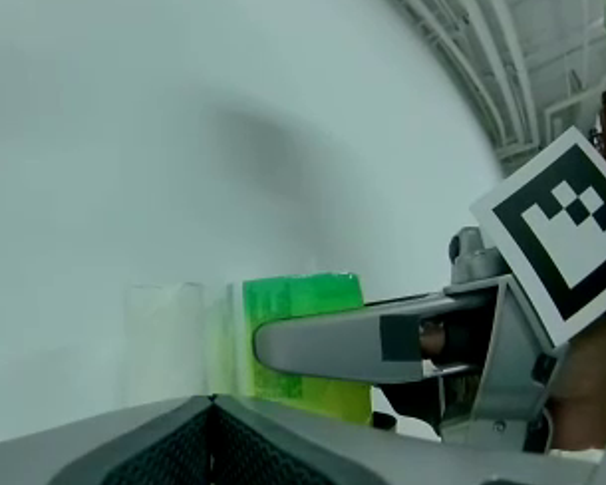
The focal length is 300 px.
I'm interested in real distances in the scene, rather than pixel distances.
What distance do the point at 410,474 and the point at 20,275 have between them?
0.18 m

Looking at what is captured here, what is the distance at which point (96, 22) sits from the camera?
16.9 cm

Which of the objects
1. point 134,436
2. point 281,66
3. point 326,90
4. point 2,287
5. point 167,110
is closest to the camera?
point 134,436

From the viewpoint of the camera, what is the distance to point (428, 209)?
1.934ft

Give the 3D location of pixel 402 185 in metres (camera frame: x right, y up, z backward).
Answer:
(0.168, 0.093, -0.515)

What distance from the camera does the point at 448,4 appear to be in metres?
1.39

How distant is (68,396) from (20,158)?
0.461 ft

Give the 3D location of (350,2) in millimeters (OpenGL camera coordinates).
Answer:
(156, 606, -678)

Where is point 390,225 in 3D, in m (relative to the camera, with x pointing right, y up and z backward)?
(0.125, 0.024, -0.440)

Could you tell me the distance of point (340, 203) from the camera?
351mm

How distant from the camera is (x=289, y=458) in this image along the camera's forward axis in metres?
0.07

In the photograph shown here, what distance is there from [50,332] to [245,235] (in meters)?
0.15

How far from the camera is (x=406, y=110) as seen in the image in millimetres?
667

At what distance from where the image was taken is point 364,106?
49.1 centimetres

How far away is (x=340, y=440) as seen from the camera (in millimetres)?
76

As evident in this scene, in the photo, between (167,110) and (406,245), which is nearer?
(167,110)

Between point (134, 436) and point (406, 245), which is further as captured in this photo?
point (406, 245)

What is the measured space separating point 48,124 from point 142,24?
0.14 m

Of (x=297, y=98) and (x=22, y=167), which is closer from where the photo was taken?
(x=22, y=167)

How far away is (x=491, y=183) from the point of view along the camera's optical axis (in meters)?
1.49

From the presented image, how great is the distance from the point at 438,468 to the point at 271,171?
25.1 cm

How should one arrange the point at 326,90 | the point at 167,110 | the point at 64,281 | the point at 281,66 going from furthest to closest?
1. the point at 326,90
2. the point at 281,66
3. the point at 167,110
4. the point at 64,281

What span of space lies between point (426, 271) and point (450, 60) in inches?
76.04
